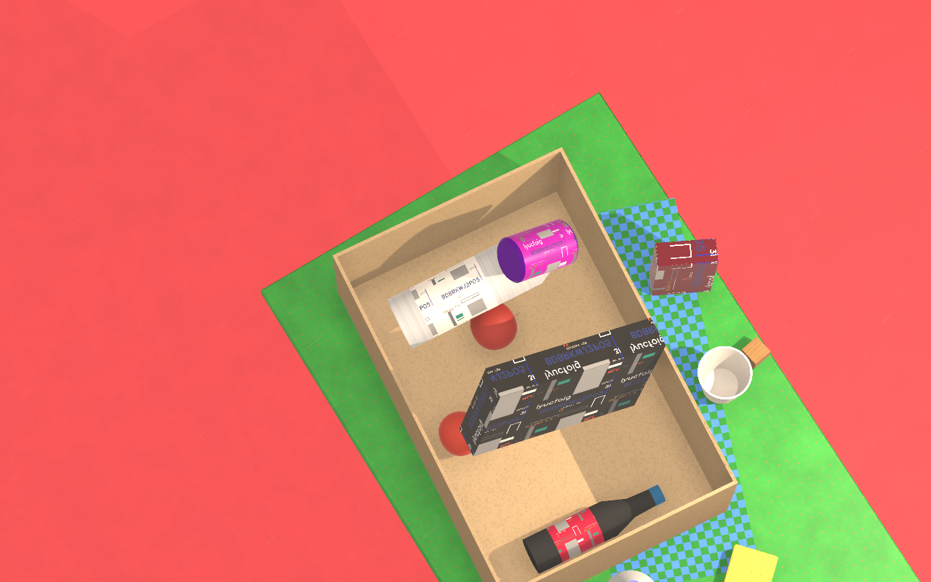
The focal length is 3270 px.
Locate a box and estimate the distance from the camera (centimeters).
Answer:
(561, 386), 499.6 centimeters

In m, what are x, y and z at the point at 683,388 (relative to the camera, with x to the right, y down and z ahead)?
(0.336, 0.150, 5.040)

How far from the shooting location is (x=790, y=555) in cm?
518.7

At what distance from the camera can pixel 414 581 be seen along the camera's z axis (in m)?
5.833

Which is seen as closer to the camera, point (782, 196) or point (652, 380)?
point (652, 380)

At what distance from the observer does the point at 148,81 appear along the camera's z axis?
607.7 cm

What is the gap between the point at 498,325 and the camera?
5203mm

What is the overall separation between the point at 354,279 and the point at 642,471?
1.821 feet

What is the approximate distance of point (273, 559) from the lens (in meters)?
5.843

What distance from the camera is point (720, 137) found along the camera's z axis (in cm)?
604.9

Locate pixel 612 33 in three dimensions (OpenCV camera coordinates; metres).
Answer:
(0.274, -0.480, 6.101)

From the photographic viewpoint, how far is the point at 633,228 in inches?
209.74

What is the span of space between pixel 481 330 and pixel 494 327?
21 millimetres

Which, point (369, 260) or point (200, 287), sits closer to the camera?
point (369, 260)

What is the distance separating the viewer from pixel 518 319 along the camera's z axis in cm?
528.5

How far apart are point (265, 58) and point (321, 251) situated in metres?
0.389

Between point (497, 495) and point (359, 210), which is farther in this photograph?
point (359, 210)

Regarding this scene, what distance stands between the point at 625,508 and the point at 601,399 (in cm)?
18.2
